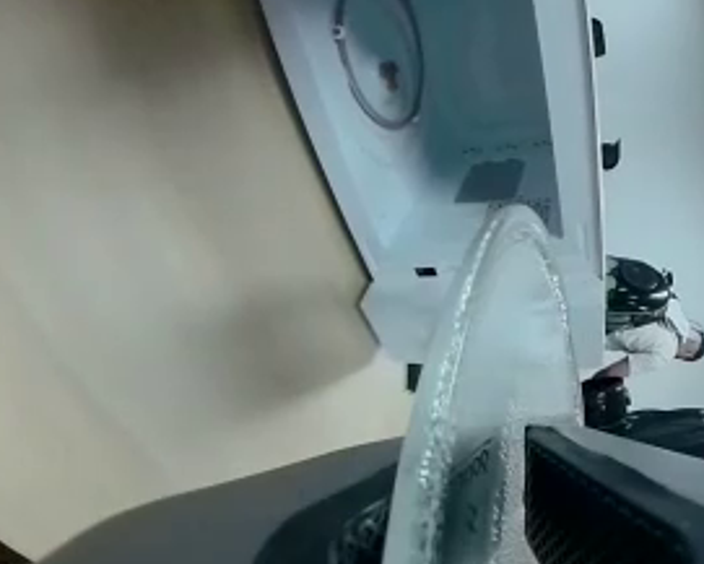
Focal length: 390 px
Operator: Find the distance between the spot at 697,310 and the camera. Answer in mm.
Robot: The spot at 697,310 sits 2047 millimetres from the camera.
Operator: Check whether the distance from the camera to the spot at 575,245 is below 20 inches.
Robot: yep
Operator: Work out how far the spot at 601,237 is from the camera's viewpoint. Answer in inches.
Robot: Seen from the camera, the spot at 601,237 lies at a depth of 10.4 inches.
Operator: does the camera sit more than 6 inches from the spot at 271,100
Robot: yep
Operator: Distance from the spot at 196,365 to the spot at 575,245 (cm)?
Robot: Straight-line distance, the spot at 575,245 to the spot at 196,365: 29.7 centimetres.
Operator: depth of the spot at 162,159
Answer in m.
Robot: In camera coordinates, the spot at 162,159 has a depth of 0.253 metres.
